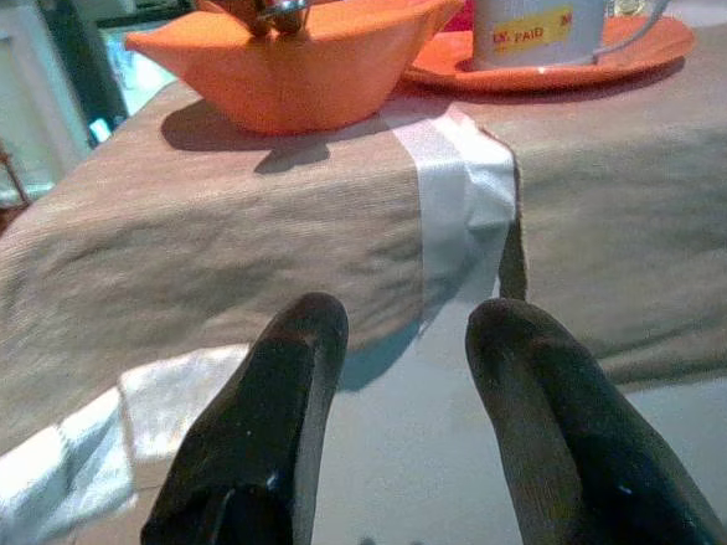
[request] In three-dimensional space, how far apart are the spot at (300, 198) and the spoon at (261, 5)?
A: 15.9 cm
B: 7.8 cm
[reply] B
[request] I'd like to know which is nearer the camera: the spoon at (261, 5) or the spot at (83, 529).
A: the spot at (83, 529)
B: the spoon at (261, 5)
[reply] B
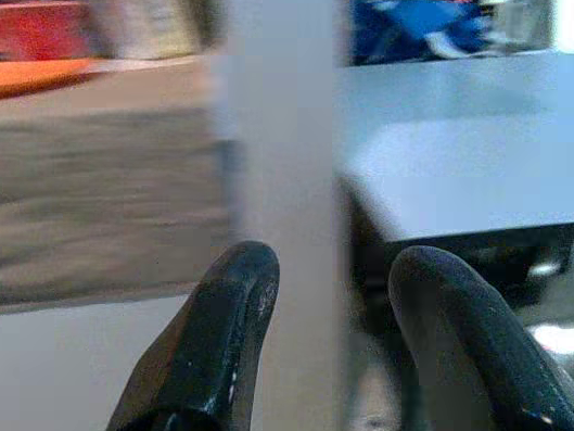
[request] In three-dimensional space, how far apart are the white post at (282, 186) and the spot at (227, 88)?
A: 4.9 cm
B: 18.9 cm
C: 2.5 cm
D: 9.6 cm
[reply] D
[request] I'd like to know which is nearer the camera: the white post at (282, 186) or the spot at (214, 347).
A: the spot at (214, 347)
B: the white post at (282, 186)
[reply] A
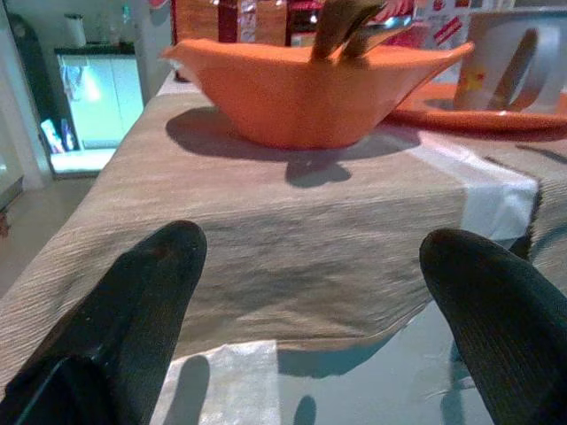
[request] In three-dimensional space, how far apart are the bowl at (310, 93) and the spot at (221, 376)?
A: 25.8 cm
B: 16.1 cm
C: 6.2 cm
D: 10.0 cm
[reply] B
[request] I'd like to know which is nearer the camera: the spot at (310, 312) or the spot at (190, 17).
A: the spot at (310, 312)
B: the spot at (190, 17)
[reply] A
